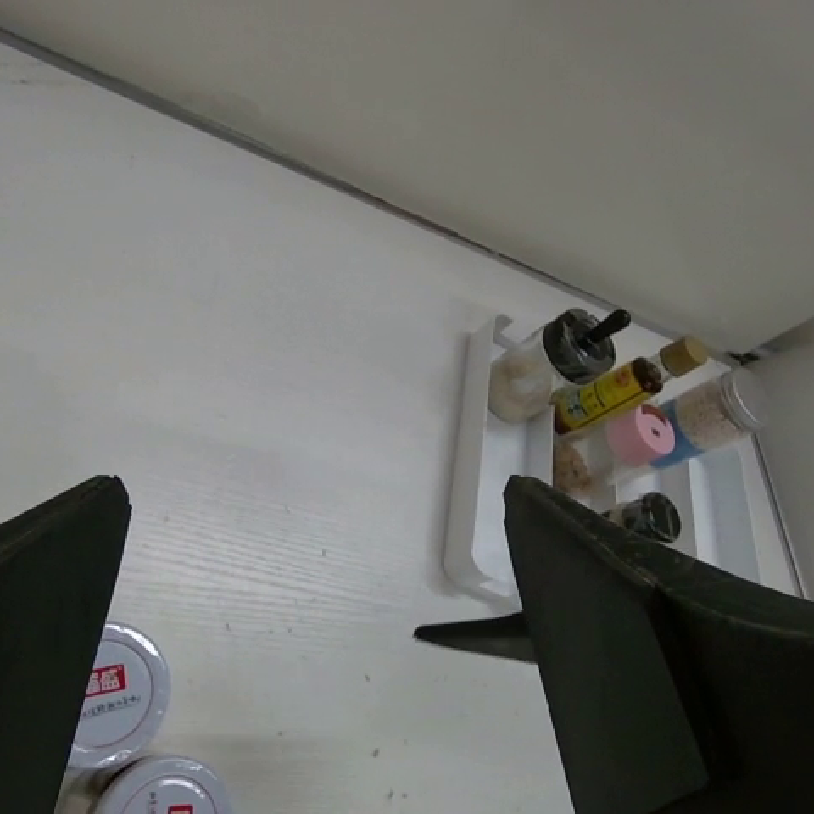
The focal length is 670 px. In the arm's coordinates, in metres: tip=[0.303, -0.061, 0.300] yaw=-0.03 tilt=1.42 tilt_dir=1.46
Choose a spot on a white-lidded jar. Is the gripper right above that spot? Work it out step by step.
White-lidded jar: at (126, 702)
Where the gripper would land: (119, 640)
Gap right in the image: about 0.007 m
Gap up in the image: about -0.027 m
Image right, in the arm's axes = (cos(yaw), sin(yaw)) = (cos(-0.03), sin(-0.03)) = (1.000, -0.030)
Image up, in the arm's axes = (-sin(yaw), cos(yaw)) = (0.030, 1.000)
Move = gap right * image right + gap up * image up = 0.007 * (1.000, -0.030) + (-0.027) * (0.030, 1.000) = (0.006, -0.027) m
New position = tip + move = (0.303, -0.061) + (0.006, -0.027) = (0.309, -0.088) m
Distance to move = sqrt(0.006^2 + (-0.027)^2) = 0.028 m
Lined up (within 0.02 m)? 0.028 >= 0.02, so no
